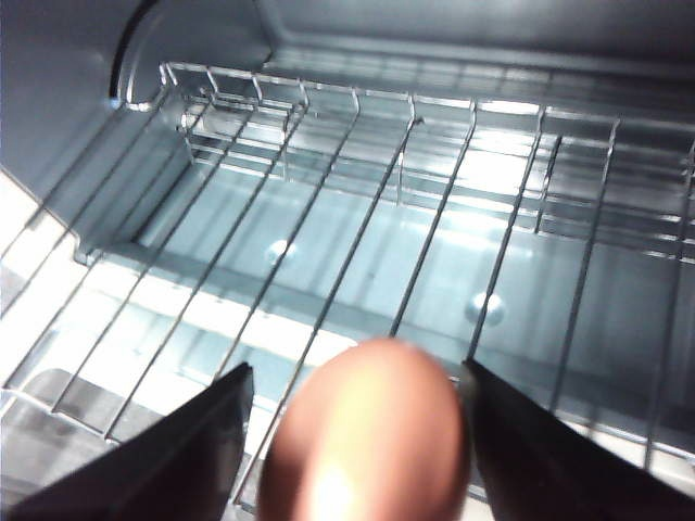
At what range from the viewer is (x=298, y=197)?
10.29 inches

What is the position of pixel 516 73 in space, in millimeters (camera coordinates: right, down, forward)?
(87, -101, 267)

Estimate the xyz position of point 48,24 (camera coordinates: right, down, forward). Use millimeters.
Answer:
(-125, -96, 199)

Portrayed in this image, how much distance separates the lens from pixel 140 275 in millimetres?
211

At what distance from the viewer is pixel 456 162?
23.0 centimetres

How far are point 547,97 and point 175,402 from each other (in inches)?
9.62

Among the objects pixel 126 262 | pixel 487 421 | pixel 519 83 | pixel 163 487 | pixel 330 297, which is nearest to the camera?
pixel 163 487

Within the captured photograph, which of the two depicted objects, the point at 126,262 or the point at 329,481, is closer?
the point at 329,481

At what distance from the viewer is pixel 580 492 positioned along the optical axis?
0.07 meters

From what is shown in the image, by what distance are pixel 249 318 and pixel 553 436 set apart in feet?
0.43

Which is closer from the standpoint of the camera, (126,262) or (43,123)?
(43,123)

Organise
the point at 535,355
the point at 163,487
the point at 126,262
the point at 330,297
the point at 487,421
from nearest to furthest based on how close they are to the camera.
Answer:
the point at 163,487 → the point at 487,421 → the point at 535,355 → the point at 330,297 → the point at 126,262

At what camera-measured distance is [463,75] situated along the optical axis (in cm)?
27.8

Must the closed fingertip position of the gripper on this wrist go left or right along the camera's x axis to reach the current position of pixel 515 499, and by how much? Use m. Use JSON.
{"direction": "right", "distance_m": 0.028}

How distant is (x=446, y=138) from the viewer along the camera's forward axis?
24.7 cm

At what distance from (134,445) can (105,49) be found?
8.17 inches

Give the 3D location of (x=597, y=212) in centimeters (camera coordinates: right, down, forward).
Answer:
(10.5, -2.0, 21.3)

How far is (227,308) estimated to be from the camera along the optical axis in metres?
0.20

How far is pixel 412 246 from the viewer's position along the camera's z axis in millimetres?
232

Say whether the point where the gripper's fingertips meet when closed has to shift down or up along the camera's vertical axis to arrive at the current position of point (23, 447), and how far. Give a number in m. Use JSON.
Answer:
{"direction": "down", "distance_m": 0.061}

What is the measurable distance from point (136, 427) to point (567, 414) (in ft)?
0.60

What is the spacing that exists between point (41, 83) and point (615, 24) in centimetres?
25.7

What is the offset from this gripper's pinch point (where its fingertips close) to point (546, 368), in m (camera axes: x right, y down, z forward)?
(0.073, 0.013, 0.067)

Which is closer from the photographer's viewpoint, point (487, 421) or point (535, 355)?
point (487, 421)

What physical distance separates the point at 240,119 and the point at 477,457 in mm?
221

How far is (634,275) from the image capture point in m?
0.20

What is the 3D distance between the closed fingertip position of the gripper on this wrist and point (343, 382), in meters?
0.02
